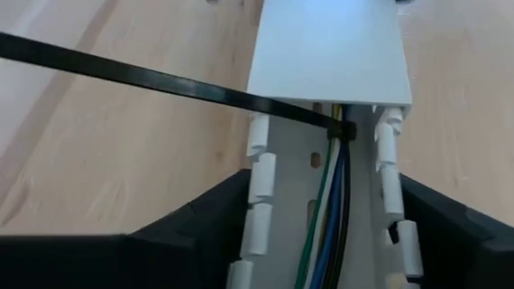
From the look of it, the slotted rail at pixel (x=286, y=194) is 5.2in from the camera.
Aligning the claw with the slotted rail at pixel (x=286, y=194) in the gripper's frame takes 0.5in to the left and 0.6in down.
